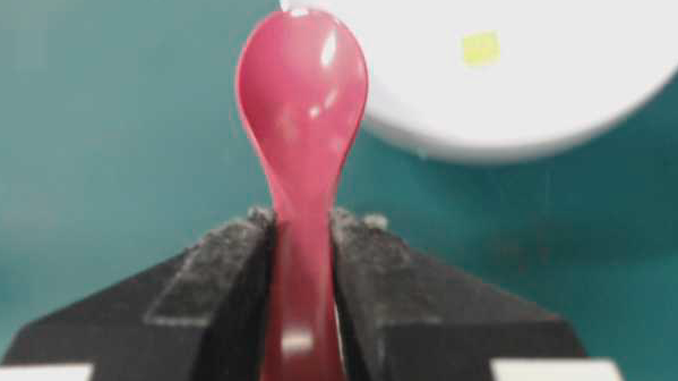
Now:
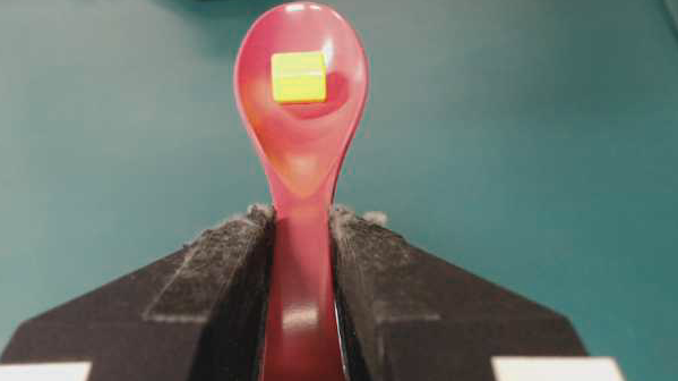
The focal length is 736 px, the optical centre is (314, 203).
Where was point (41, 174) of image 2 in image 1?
out of view
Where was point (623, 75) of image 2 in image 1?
out of view
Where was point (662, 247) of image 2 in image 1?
out of view
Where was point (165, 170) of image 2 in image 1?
out of view
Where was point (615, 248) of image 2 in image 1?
out of view
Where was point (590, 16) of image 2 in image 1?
out of view
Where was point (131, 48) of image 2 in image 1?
out of view
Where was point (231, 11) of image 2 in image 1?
out of view
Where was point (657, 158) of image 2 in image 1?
out of view
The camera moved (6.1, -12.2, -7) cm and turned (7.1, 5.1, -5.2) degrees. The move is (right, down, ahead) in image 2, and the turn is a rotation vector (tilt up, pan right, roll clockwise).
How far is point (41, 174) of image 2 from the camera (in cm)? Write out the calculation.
In image 1: out of view, so can't triangulate
Depth ~ 51.9 cm
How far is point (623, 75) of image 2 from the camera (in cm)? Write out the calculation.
In image 1: out of view, so can't triangulate
Depth ~ 56.2 cm
